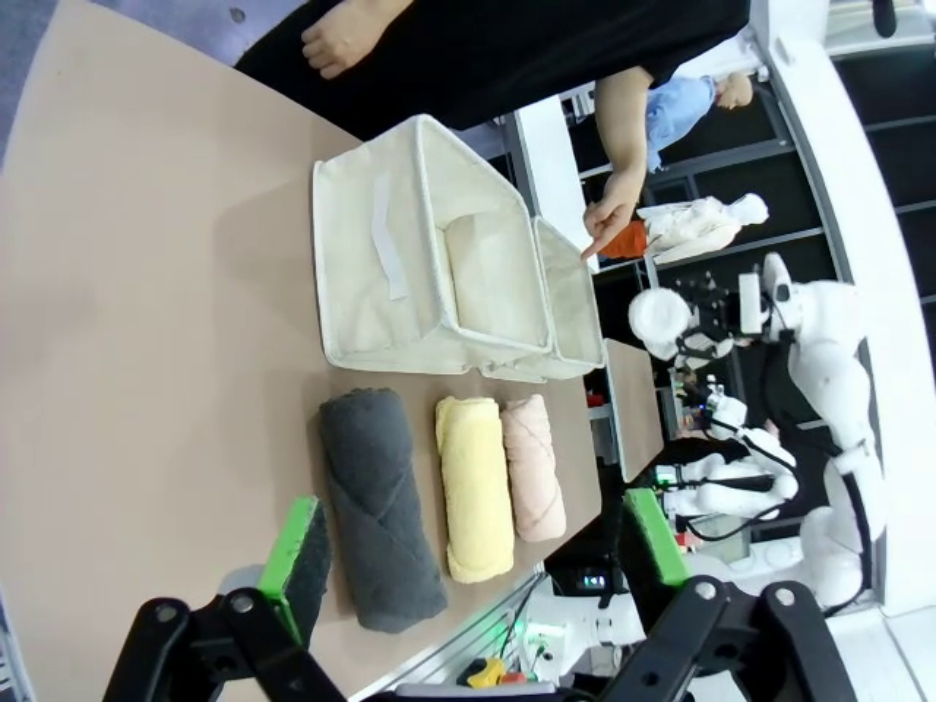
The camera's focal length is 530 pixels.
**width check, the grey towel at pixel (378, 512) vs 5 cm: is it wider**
yes

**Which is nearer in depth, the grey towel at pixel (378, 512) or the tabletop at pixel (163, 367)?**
the tabletop

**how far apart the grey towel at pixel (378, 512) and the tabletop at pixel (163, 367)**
about 20.2 cm

